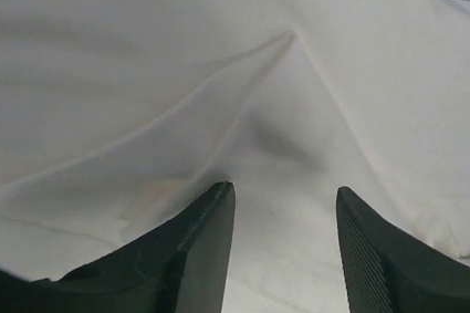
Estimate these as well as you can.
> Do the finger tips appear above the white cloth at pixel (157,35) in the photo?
no
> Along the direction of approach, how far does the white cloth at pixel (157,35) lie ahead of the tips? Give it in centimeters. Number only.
3.0
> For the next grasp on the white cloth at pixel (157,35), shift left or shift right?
left
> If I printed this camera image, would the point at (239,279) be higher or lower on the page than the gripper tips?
lower
